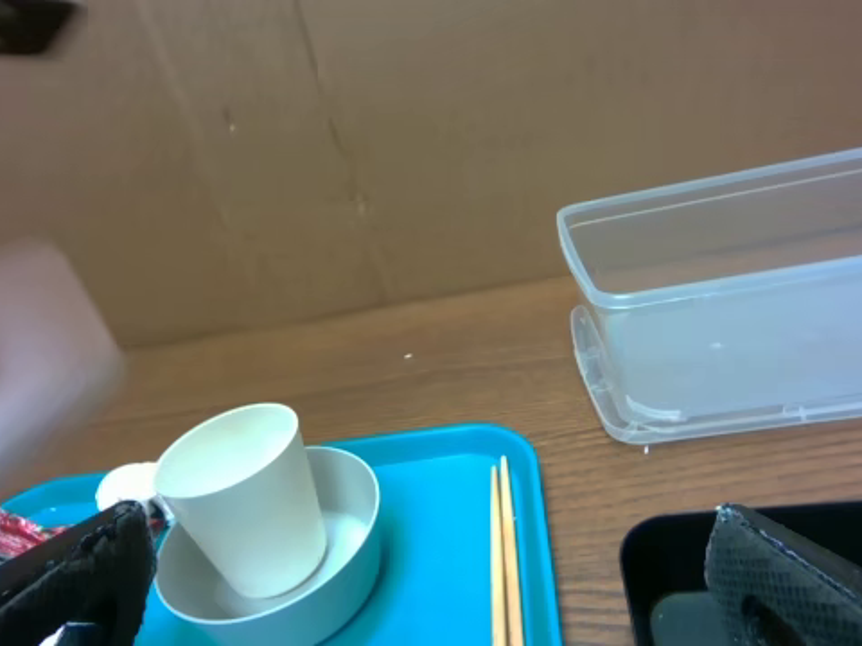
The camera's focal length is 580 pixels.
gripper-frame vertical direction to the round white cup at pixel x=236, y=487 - down
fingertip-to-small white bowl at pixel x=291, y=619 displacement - 0.064 m to the left; 0.166 m down; 0.114 m forward
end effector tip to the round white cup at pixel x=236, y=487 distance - 0.204 m
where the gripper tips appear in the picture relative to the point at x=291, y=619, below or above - above
